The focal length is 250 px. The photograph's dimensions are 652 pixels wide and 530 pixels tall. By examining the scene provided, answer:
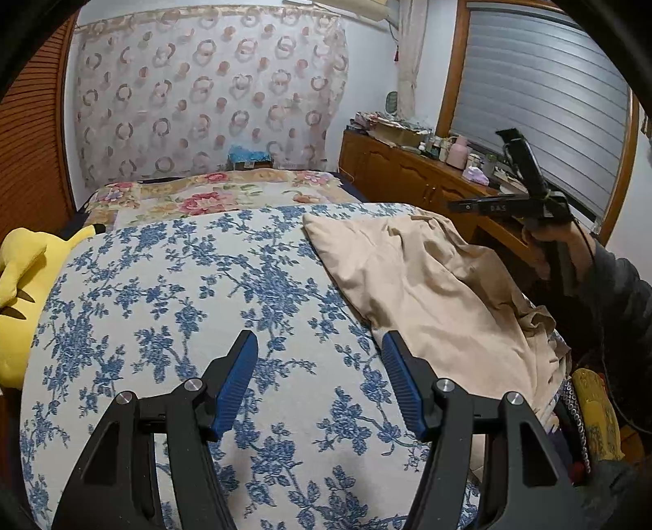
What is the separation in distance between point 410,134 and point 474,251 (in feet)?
5.200

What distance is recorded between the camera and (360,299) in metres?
0.254

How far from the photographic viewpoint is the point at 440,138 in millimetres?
1577

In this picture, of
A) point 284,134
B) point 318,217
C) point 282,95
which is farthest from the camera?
point 284,134

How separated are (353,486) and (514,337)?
9.54 inches

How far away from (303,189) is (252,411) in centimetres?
119.2

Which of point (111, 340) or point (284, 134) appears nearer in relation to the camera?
point (111, 340)

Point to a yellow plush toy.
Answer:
(23, 294)

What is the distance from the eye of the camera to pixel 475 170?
4.037 ft

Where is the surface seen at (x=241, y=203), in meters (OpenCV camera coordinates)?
(-0.359, -0.263, 1.015)

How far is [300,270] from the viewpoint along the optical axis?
0.921 feet

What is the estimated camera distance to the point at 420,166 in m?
1.447

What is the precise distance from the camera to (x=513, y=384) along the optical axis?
0.581 ft

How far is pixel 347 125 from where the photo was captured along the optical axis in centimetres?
200.4

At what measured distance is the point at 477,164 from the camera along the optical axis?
4.410ft

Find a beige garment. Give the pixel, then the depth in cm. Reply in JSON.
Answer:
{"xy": [440, 285], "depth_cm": 28.5}

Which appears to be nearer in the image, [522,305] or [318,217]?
[522,305]

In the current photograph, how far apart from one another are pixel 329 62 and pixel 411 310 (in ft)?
7.022

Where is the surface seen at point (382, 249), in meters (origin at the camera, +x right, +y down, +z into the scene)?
(0.077, -0.021, 0.340)

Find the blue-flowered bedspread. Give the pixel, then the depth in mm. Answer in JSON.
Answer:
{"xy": [183, 285], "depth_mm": 229}
